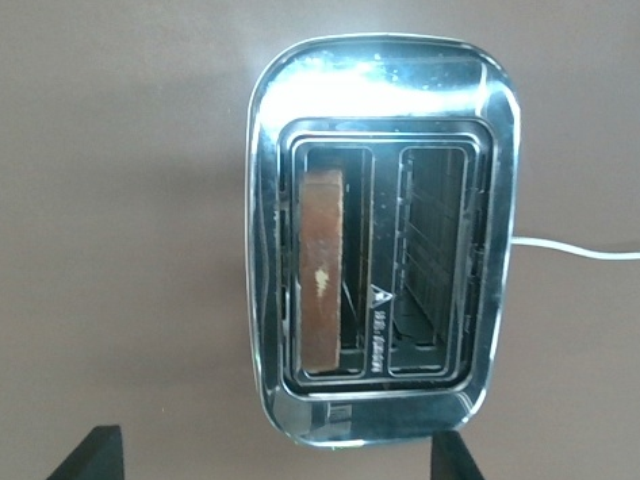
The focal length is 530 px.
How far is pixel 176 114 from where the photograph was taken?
0.45 meters

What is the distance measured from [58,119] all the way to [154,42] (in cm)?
10.4

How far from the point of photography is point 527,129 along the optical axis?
47.5cm

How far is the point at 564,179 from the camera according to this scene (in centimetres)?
49.1

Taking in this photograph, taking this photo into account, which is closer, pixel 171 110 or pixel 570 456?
pixel 171 110

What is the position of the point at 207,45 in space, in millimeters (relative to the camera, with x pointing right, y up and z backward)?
(-93, 161, -434)

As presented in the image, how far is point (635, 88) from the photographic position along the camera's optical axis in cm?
47.4

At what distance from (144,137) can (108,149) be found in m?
0.03

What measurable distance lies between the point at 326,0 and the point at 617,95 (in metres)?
0.28

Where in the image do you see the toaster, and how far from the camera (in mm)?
(495, 196), 299 mm

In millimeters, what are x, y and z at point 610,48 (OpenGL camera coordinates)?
(257, 169, -463)

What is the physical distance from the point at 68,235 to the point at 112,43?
6.70 inches

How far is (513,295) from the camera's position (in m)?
0.52

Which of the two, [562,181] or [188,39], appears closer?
[188,39]

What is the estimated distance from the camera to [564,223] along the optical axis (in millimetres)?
502

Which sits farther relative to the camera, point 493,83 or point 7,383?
point 7,383

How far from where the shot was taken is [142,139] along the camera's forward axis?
0.45 m

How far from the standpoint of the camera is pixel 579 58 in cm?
46.3
